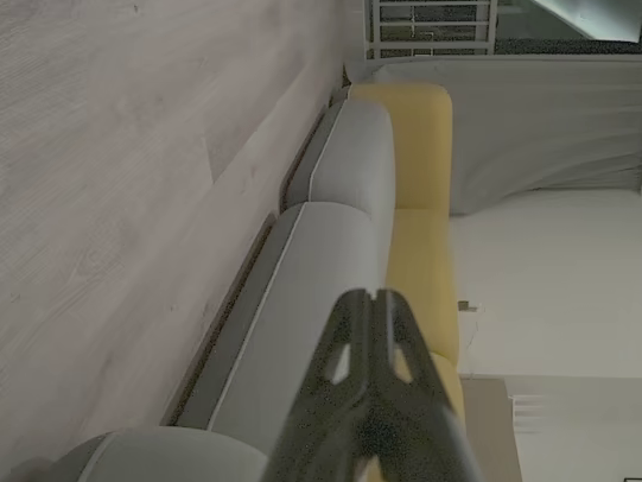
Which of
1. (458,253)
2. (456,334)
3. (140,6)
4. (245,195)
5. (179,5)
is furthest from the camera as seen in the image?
(458,253)

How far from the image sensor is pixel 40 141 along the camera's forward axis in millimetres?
805

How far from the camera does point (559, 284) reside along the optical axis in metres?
3.100

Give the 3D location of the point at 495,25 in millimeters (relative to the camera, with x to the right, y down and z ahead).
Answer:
(1182, -1475, 3834)

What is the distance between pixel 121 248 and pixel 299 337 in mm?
457

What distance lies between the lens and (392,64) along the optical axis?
12.253 ft

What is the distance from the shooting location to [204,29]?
1.372 metres

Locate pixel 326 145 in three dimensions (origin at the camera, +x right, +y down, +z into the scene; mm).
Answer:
(23, -389, 2362)

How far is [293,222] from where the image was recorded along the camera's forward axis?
183.6 cm

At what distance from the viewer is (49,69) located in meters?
0.816

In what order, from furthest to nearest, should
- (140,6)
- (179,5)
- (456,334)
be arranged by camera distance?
(456,334) > (179,5) > (140,6)

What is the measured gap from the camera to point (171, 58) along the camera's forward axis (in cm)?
120.5

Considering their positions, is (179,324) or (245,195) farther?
(245,195)

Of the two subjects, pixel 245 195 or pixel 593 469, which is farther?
pixel 593 469

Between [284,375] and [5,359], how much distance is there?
22.36 inches

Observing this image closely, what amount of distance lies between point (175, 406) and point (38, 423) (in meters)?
0.450

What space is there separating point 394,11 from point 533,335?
237.3 centimetres

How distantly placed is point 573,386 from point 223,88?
200.0cm

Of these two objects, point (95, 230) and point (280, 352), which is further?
point (280, 352)

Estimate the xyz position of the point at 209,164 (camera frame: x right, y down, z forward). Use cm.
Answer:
(-26.4, -18.4, 141.9)

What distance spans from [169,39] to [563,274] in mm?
2668

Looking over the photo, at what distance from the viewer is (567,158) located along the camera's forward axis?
3838 millimetres

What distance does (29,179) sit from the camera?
78.2 cm
